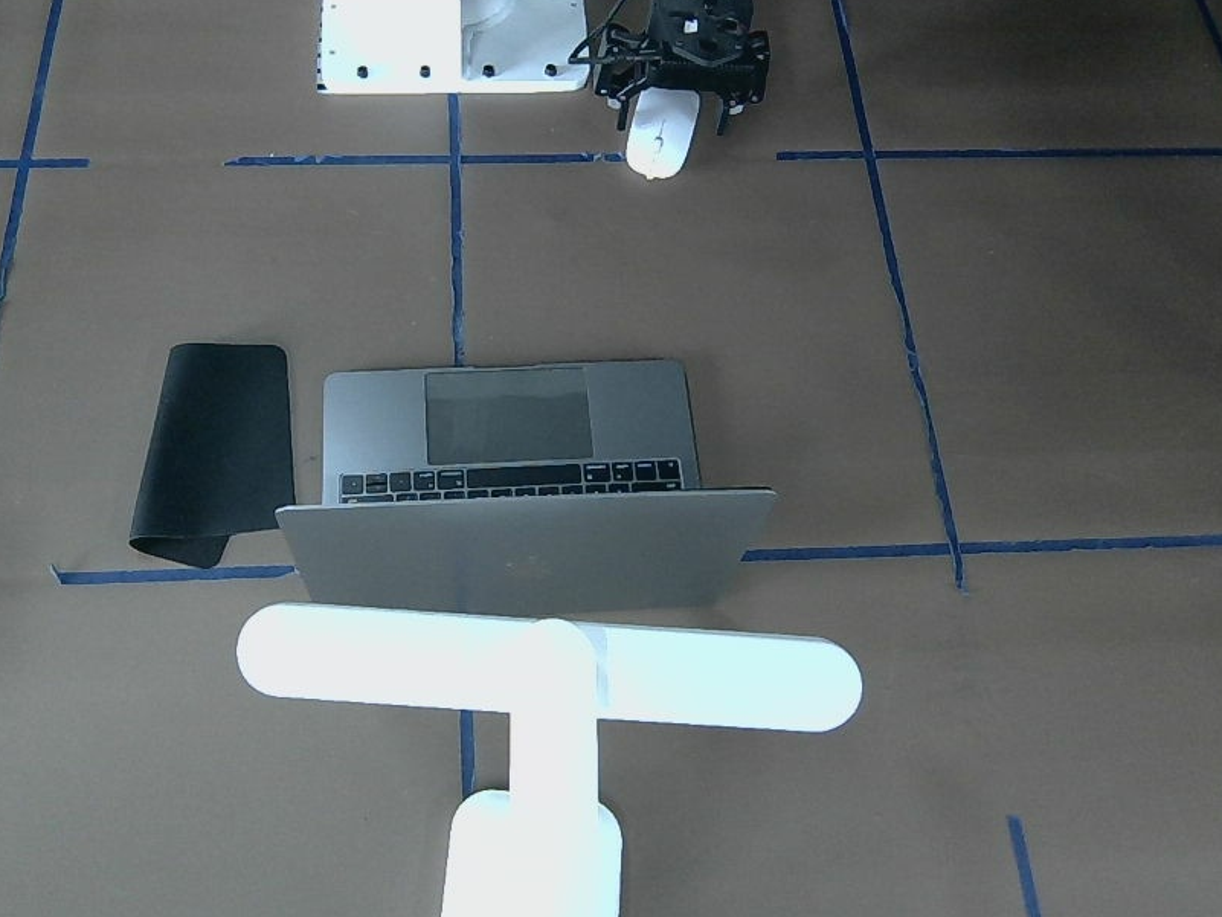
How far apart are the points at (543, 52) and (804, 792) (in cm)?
71.7
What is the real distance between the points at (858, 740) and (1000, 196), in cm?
55.0
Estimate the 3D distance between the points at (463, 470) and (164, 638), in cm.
26.3
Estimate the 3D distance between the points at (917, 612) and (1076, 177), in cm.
48.3
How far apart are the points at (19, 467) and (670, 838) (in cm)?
58.6
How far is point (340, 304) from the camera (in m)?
0.926
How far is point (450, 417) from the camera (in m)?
0.879
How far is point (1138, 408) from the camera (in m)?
0.922
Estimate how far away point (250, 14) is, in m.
1.064
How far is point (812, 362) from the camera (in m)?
0.923
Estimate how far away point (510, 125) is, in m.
1.015
